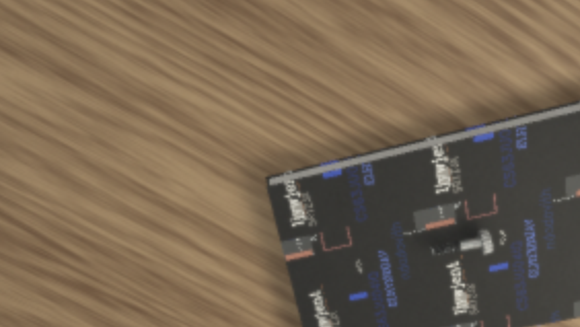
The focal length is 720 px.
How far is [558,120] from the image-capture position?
0.421 metres

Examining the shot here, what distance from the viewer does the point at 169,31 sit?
0.404 metres

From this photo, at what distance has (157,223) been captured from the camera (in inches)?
17.45

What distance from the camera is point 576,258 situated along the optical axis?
452 millimetres

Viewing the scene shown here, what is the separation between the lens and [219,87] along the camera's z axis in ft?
1.368

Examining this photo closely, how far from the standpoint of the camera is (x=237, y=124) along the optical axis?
425mm

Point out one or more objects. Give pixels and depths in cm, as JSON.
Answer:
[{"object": "bolt", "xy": [465, 245], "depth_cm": 43.3}, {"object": "book", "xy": [453, 194], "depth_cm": 43.2}]

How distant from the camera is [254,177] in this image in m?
0.437

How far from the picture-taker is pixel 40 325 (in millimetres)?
463
